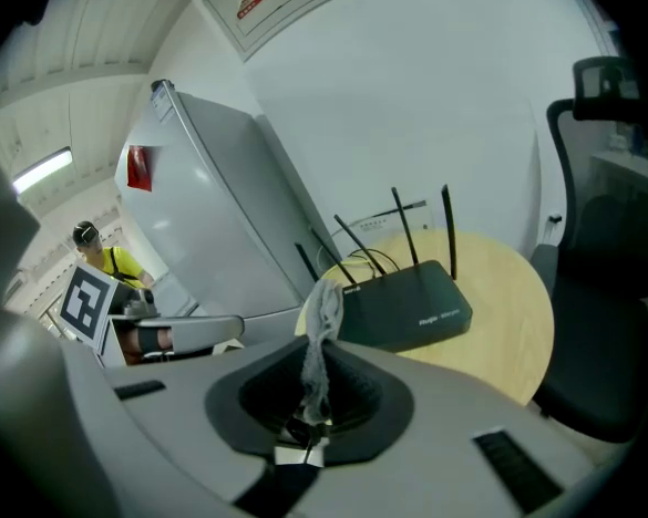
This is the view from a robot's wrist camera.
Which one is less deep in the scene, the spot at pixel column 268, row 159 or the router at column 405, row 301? router at column 405, row 301
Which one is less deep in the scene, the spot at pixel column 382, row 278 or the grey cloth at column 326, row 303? grey cloth at column 326, row 303
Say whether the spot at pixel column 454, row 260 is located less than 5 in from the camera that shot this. No.
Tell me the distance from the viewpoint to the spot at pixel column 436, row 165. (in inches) 17.9
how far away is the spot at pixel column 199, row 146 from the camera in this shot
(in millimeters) 327
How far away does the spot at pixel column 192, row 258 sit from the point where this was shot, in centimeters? 52.3
